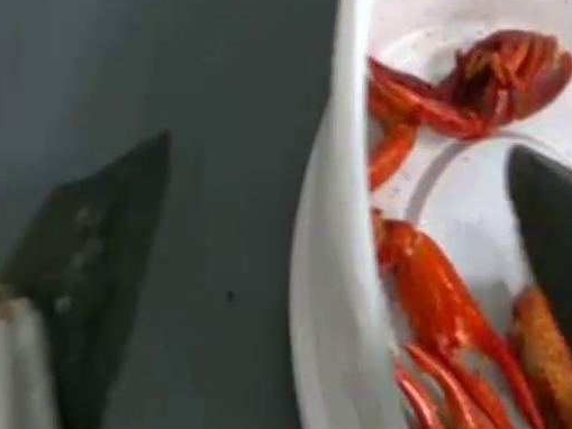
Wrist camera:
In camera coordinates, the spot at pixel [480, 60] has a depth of 0.19 m.
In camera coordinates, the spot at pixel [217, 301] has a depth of 0.19 m.
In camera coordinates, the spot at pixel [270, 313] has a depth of 0.19 m.
